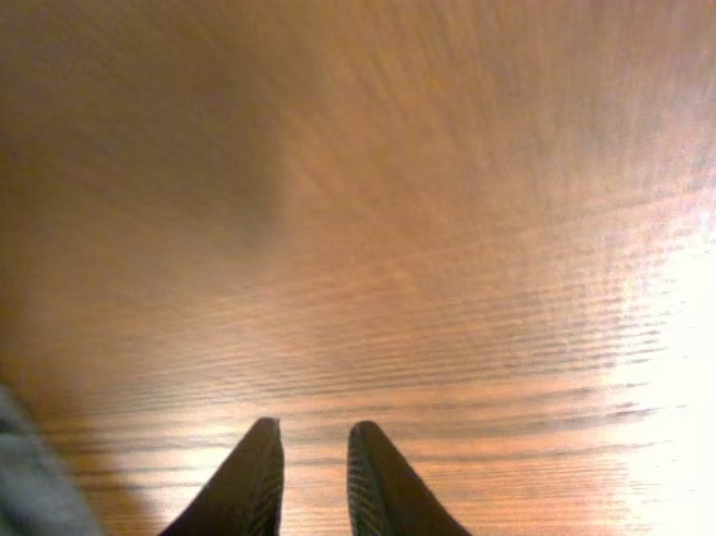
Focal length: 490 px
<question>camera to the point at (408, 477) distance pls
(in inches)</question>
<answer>Roughly 3 in from the viewpoint.</answer>
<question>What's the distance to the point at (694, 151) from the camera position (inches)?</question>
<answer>4 in or so.</answer>
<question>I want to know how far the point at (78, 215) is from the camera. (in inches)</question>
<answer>The depth is 6 in.</answer>
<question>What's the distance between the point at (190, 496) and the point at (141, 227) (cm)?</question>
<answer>My estimate is 11 cm.</answer>
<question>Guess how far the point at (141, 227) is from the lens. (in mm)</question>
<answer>Maybe 139 mm.</answer>
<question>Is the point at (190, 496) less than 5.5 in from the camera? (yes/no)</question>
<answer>No.</answer>
